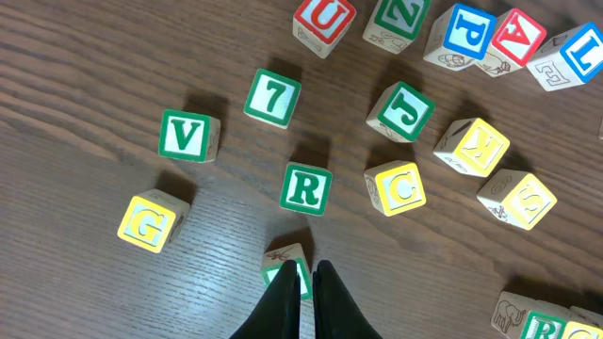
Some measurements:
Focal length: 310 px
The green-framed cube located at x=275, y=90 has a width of 3 cm.
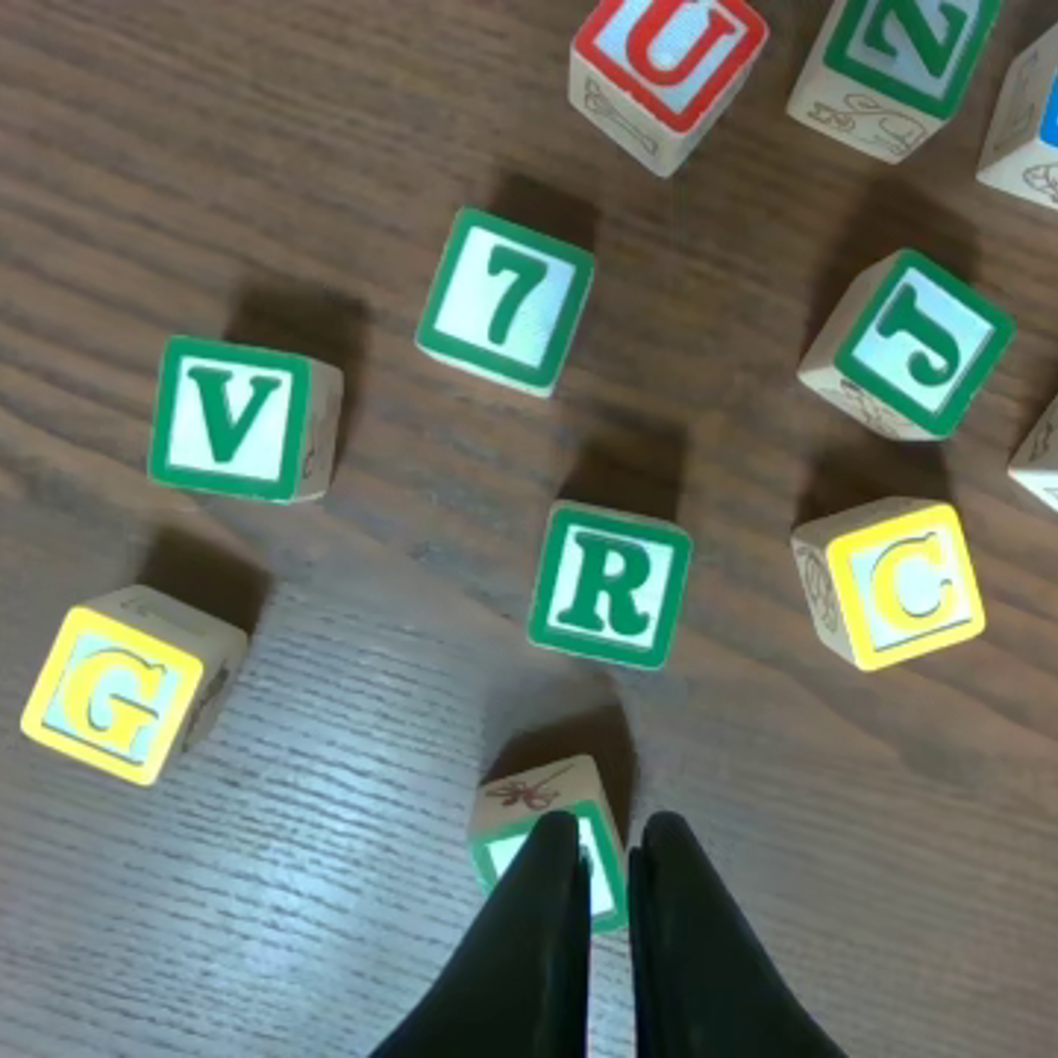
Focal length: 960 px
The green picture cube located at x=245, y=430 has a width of 4 cm.
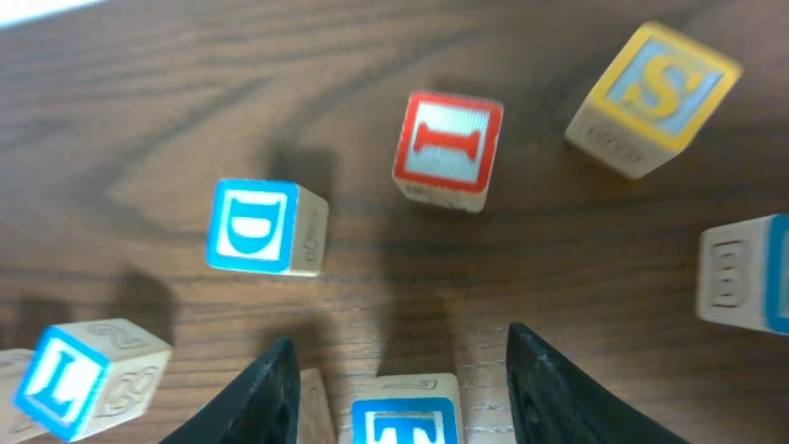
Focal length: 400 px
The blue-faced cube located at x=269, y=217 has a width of 4 cm.
